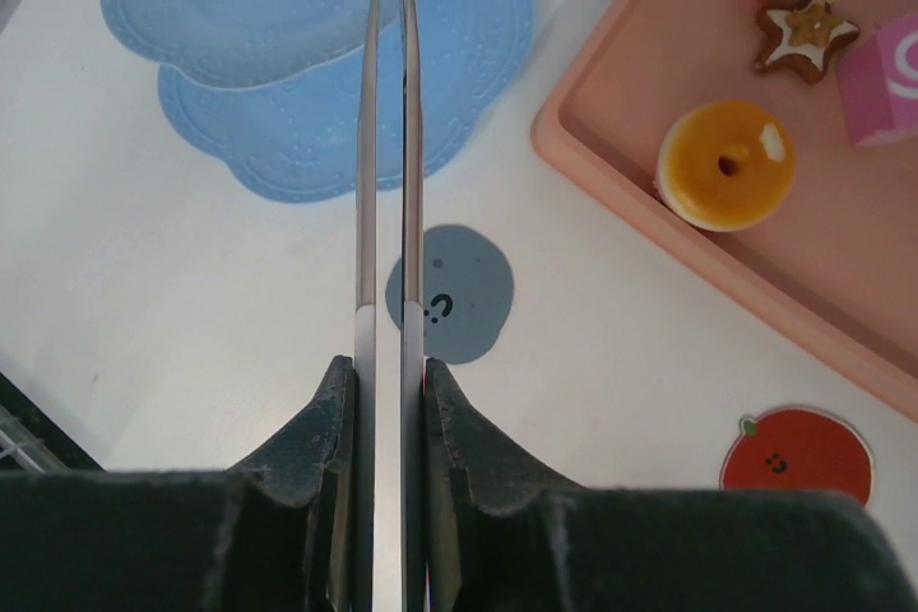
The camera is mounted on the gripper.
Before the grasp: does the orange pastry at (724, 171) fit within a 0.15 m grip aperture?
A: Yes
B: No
A
